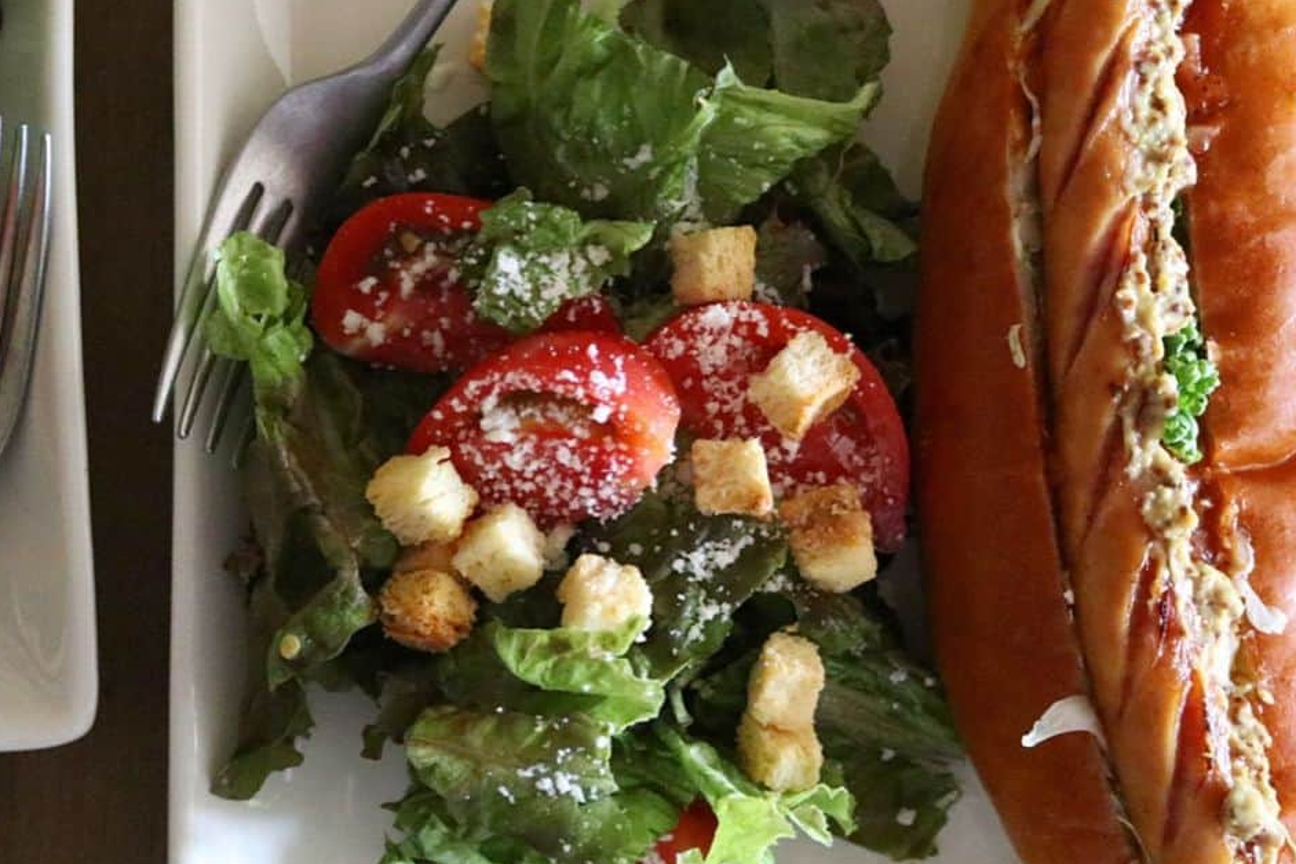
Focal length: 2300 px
- How wide does the red tomato slice near (x=419, y=287) measure?
- Something like 1.3 inches.
- How much length does the red tomato slice near (x=419, y=287) have?
- Around 2.3 inches long.
- How far away does the toasted bun near (x=996, y=456) sit from the point where this was shot?
- Estimated at 17.2 inches.
- What's the camera depth reading for the red tomato slice near (x=419, y=287)?
- 17.4 inches from the camera.
